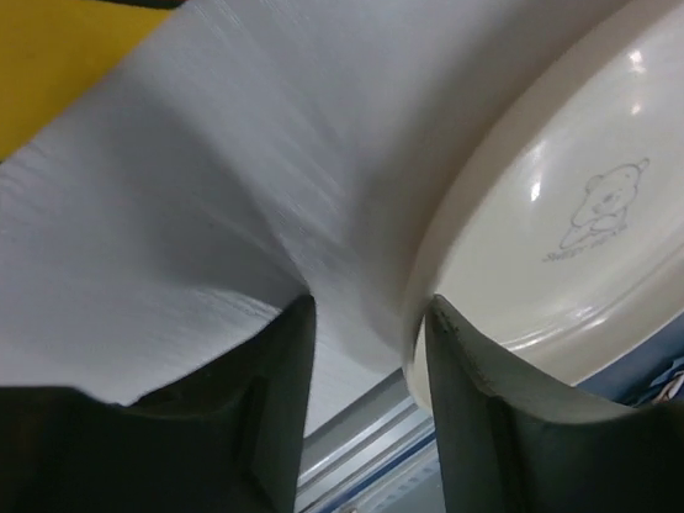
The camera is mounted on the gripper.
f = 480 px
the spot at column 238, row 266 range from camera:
12.6 centimeters.
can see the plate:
Yes.
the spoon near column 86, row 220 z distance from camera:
Not found.
